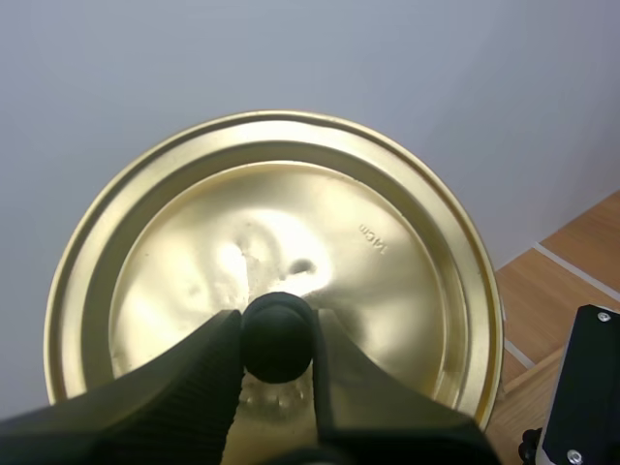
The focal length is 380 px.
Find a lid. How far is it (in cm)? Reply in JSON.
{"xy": [255, 203], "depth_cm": 14.8}
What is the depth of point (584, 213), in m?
0.633
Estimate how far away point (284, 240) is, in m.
0.145
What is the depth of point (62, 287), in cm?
13.8
